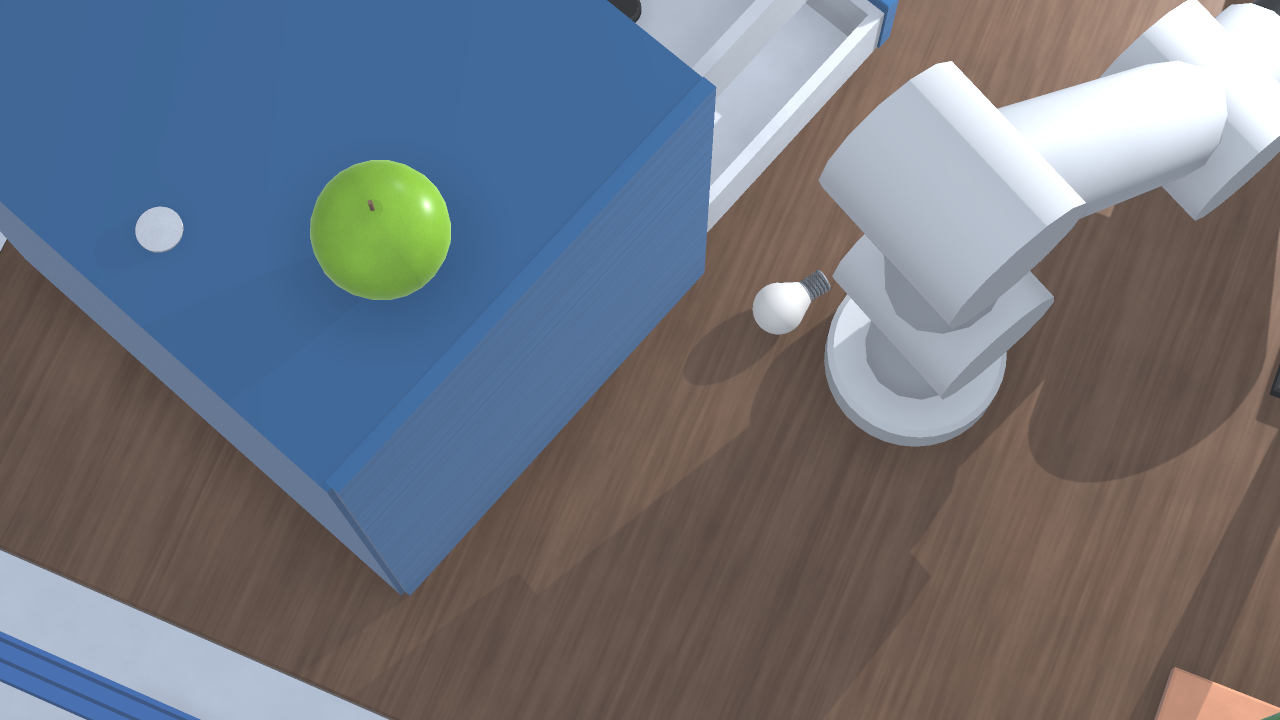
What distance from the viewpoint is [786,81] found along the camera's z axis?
1529mm

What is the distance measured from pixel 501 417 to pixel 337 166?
21.0 cm

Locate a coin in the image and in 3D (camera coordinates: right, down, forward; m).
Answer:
(159, 229), at (-0.259, -0.070, 1.162)

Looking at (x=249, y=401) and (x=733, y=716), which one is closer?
(x=249, y=401)

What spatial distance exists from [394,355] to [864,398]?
0.412 metres

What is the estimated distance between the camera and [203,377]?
1.142m

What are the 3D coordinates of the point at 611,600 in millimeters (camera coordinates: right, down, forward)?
(-19, 161, 1444)

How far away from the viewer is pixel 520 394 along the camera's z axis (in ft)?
4.284

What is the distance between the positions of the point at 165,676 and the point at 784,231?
110.1 centimetres

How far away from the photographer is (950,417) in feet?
4.723

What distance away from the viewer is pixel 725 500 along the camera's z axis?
146.2 centimetres

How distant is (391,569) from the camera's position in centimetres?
134.7

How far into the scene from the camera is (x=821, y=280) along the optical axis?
147.7cm

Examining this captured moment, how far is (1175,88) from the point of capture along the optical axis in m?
1.245

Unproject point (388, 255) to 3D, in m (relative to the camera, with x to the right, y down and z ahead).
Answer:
(-0.128, -0.053, 1.095)

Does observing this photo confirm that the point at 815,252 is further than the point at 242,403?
Yes

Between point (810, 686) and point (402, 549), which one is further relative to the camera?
point (810, 686)

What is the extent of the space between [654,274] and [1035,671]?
1.205ft
